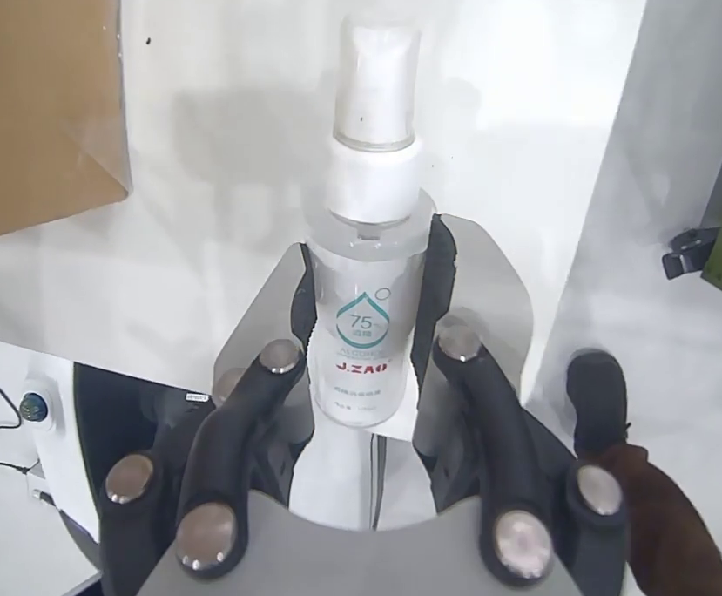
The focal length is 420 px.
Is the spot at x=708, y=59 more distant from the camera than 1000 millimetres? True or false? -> False.
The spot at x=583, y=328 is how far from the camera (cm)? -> 81.2 centimetres.
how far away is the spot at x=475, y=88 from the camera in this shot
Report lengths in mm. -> 151 millimetres.
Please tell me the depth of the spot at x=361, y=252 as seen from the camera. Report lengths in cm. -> 10.6 centimetres.
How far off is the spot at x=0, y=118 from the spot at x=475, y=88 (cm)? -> 16.8 centimetres.
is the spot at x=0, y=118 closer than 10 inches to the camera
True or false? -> True.
